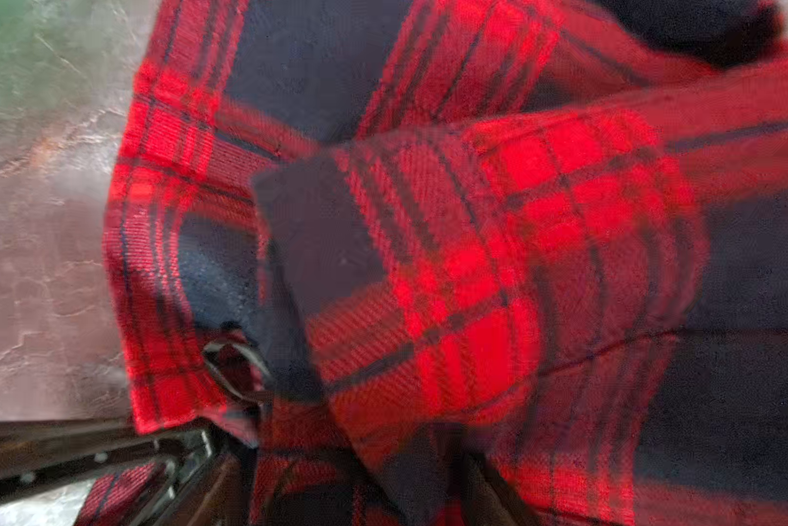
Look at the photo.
Question: Distance and direction, both horizontal and vertical, from the gripper's aim to the plaid cloth at pixel 561,159 (centimetres)? A rough figure will do. Use signs: + is right and up.
Answer: [+5, +8]

Question: In the direction the gripper is pointing, how far off is the plaid cloth at pixel 561,159 (centimetres)? A rough figure will do.
Answer: 2

